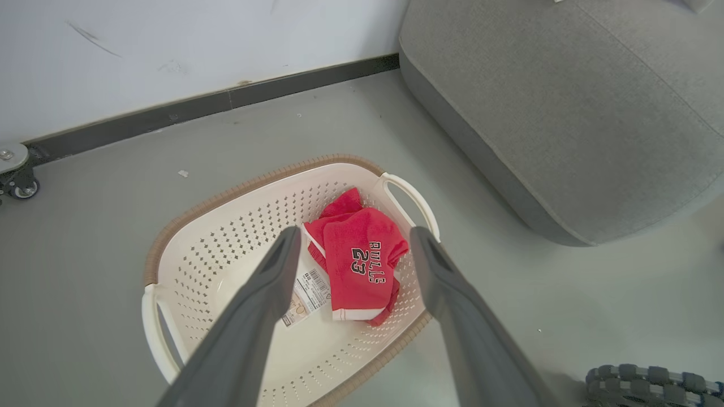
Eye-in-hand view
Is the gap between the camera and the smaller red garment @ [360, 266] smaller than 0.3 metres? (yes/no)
No
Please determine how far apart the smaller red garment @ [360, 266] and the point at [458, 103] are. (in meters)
About 0.364 metres.
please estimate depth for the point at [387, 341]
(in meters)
Approximately 0.297 metres.
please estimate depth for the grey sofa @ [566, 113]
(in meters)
About 0.384 metres.
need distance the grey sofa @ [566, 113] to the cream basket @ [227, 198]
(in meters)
About 0.457 metres, straight-line.
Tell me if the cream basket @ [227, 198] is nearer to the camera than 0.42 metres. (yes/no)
Yes
